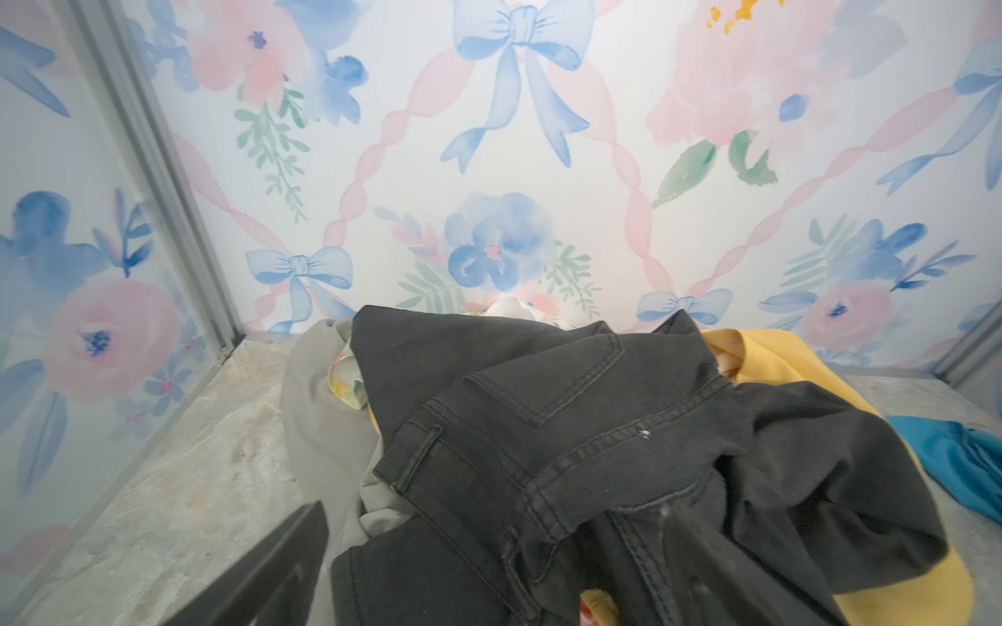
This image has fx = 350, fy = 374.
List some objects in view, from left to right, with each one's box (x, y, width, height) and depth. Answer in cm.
1. gray cloth: [281, 320, 97, 306]; 37.7 cm
2. yellow cloth: [327, 342, 41, 69]; 43.4 cm
3. black denim jeans: [333, 307, 613, 317]; 21.8 cm

